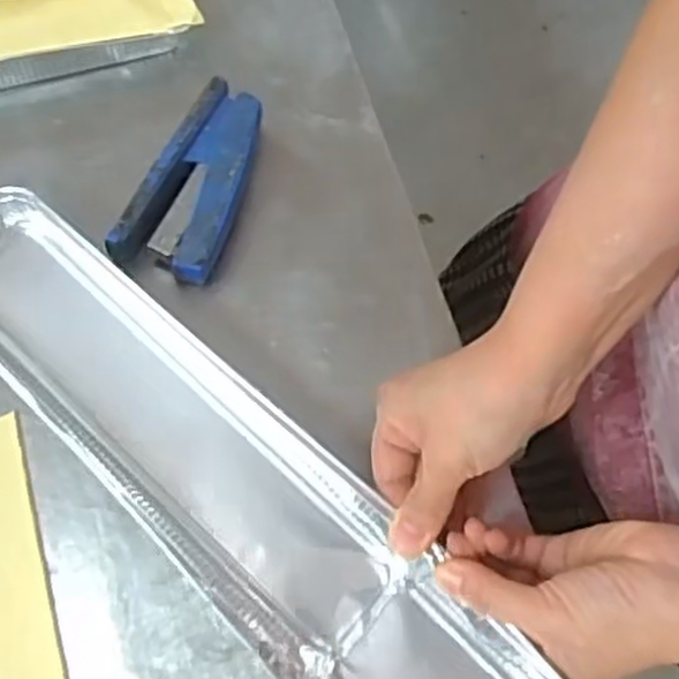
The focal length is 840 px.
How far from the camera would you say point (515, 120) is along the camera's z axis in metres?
1.395

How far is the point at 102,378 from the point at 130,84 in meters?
0.194

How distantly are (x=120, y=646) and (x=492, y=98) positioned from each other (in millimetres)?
1198

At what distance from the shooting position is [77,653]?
0.419 m

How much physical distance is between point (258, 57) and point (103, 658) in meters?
0.356

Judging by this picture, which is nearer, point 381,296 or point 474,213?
point 381,296

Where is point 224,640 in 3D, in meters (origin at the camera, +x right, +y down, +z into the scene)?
(-0.057, 0.146, 0.426)

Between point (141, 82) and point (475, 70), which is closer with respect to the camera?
point (141, 82)

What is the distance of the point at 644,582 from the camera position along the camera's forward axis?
0.365m

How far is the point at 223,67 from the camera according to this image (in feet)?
1.701

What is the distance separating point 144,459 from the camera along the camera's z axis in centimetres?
44.0

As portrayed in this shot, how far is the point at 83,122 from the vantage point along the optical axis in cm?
50.3

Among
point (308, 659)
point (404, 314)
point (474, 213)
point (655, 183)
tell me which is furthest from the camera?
point (474, 213)

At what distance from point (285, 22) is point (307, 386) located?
0.247m

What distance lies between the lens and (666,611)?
358mm

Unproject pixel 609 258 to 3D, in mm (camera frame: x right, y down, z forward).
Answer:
(112, -34, 352)

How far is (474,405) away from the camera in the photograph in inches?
14.83

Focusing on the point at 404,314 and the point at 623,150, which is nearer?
the point at 623,150

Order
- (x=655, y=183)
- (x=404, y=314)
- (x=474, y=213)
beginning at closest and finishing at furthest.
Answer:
(x=655, y=183)
(x=404, y=314)
(x=474, y=213)

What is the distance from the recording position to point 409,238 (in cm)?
49.6

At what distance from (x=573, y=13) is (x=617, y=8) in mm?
75

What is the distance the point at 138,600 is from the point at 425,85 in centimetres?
119.2

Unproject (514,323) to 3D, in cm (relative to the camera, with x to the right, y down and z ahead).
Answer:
(7.7, -0.8, 37.4)
